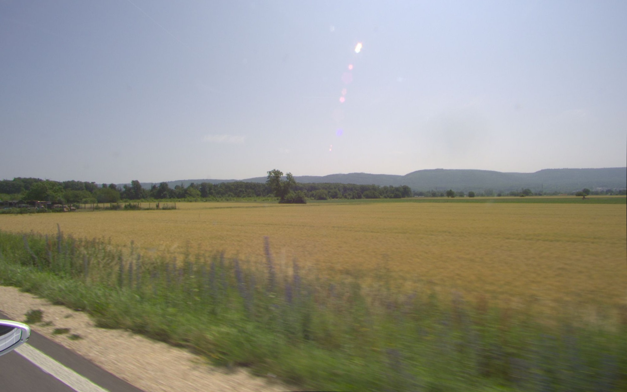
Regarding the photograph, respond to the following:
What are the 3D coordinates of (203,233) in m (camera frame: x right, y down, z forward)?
(-6.53, 1.77, 18.92)

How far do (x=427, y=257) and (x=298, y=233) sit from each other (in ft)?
30.6

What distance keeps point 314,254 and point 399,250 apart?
3426 mm

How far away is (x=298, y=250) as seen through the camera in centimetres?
1305

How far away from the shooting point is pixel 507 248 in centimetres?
1334

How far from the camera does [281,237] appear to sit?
17.4m

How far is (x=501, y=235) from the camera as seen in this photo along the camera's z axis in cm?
1726

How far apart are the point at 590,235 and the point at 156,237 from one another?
22.9 meters

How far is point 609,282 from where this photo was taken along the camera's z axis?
7.56 metres

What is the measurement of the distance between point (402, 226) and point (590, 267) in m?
13.3

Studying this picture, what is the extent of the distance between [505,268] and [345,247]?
5880mm

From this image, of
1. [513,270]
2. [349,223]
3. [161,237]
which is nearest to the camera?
[513,270]

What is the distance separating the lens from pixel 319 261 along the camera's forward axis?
33.8ft

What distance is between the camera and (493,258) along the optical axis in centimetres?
1073

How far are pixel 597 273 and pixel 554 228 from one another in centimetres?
1315

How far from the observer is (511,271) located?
28.6ft

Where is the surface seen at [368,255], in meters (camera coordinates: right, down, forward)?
(2.01, 1.88, 11.68)

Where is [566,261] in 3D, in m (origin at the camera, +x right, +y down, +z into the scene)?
(8.24, 1.86, 10.44)

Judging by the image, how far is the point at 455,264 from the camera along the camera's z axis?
32.5 feet

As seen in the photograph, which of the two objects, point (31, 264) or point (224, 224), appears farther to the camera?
point (224, 224)

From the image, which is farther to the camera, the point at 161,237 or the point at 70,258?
the point at 161,237

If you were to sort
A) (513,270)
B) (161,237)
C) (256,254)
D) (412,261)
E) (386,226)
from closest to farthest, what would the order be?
(513,270) → (412,261) → (256,254) → (161,237) → (386,226)

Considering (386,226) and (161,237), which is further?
(386,226)
